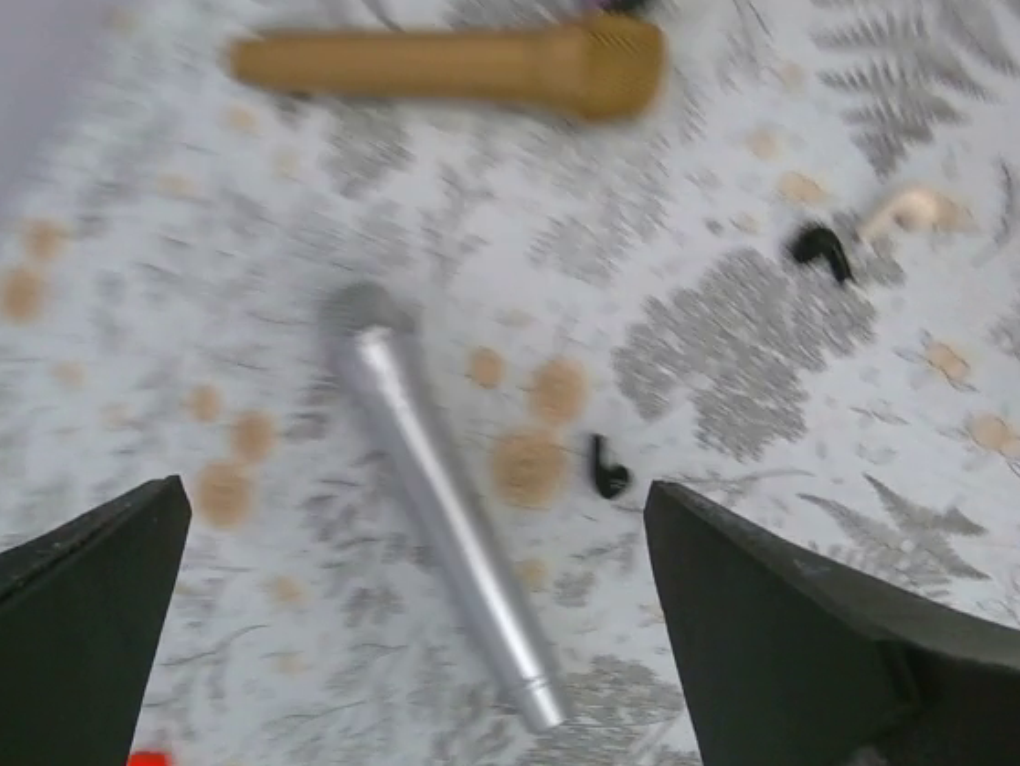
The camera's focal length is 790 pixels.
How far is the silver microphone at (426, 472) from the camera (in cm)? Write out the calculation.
Actual size ~ 22.9 cm
Endpoints: (349, 286), (533, 730)
Apparent size = sqrt((533 - 349)**2 + (730 - 286)**2) = 481 px
Depth = focal length * actual size / apparent size = 790 * 22.9 / 481 = 37.6 cm
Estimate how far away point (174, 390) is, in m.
0.471
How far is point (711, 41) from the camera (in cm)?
36.3
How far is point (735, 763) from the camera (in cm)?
10.7
